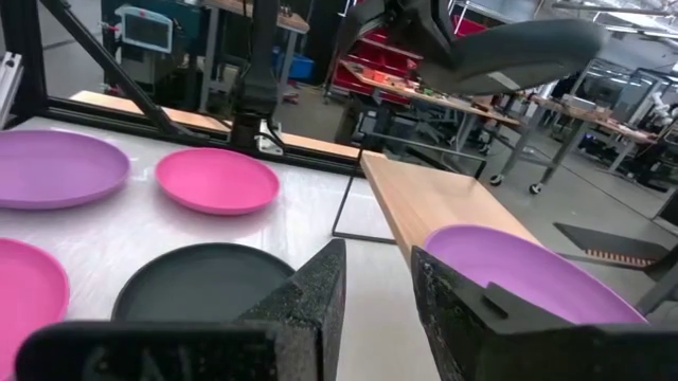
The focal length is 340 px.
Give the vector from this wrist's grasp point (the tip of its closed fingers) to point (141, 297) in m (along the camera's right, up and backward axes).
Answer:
(-0.205, -0.085, -0.224)

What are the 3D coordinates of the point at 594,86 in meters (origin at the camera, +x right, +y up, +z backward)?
(3.603, 1.506, -4.787)

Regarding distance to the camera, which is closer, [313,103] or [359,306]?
[359,306]

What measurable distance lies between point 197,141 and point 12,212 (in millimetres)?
301

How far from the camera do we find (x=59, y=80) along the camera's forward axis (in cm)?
246.8

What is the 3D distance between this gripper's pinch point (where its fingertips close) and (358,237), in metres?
0.44

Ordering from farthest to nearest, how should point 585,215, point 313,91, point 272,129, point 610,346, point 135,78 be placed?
point 313,91 > point 585,215 > point 135,78 > point 272,129 > point 610,346

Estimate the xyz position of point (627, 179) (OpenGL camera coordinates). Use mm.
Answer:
(4322, 201, -5086)

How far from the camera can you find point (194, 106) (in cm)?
268.8

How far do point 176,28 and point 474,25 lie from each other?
3.05m

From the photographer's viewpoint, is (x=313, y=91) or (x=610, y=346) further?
(x=313, y=91)

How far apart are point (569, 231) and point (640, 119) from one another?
10.329 feet

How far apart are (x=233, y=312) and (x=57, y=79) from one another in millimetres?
3036

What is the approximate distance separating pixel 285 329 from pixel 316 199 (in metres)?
0.57

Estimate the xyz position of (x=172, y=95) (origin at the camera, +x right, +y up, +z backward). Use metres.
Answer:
(-1.333, 0.772, -2.709)

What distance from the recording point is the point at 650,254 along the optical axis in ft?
9.78

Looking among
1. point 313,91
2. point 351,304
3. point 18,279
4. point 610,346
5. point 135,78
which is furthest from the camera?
point 313,91

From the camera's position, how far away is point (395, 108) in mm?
3253

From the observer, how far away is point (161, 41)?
7.437 feet

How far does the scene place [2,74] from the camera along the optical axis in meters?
0.52

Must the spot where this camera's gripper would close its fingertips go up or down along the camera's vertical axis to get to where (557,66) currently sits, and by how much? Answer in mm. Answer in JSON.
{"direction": "up", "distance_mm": 148}

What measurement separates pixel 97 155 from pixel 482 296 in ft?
1.95

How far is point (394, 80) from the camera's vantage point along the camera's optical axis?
3233 mm

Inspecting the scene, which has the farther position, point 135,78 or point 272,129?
point 135,78

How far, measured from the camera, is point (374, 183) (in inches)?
16.17

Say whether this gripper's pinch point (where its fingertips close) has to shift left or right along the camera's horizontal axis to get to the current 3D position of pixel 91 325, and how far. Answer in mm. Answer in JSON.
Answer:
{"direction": "left", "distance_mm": 37}

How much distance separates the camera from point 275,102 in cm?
64.9
